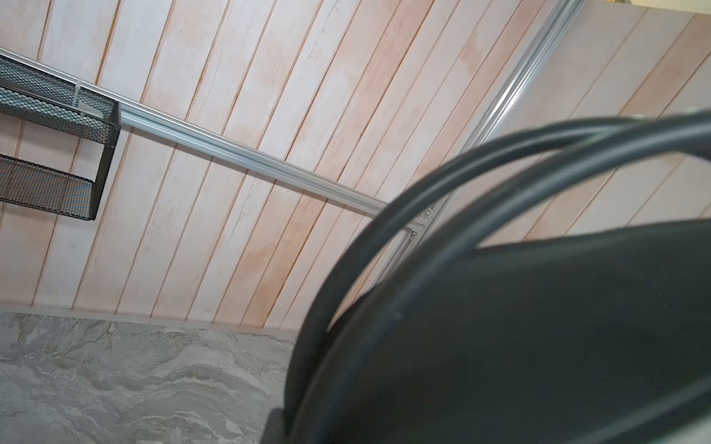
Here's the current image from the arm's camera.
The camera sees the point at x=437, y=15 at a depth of 75.3 centimetres.
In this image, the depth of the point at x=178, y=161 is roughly 62.4 centimetres.
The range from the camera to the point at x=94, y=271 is 62.9 centimetres.
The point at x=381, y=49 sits 73.0 centimetres from the camera.
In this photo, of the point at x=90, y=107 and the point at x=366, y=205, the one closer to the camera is the point at x=90, y=107.
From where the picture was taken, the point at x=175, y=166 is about 62.4 centimetres away.
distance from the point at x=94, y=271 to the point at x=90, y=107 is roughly 32.0 centimetres
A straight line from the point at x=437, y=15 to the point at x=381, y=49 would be 12.8 centimetres long.
